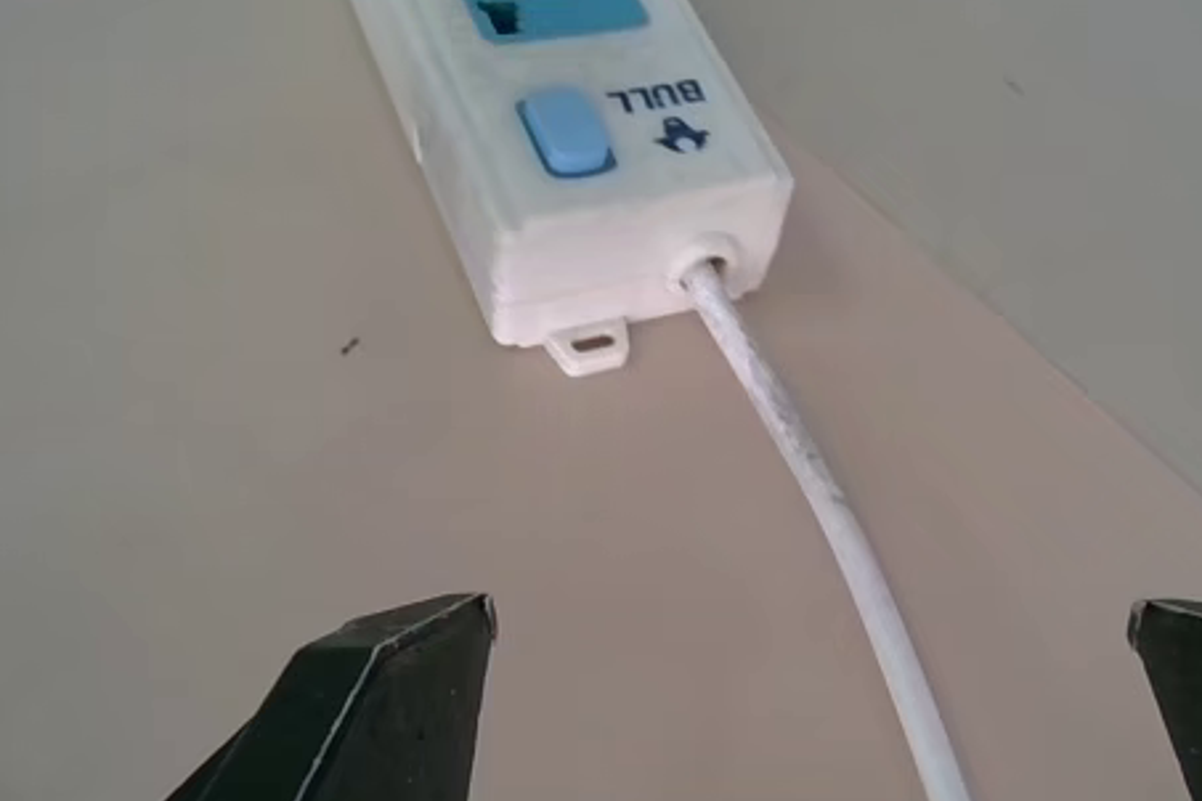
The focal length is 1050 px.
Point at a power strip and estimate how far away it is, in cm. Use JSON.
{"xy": [598, 157], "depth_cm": 18.6}
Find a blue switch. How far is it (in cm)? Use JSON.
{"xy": [563, 118], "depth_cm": 18.8}
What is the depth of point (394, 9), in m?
0.202
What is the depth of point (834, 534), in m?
0.199
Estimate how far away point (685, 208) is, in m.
0.194
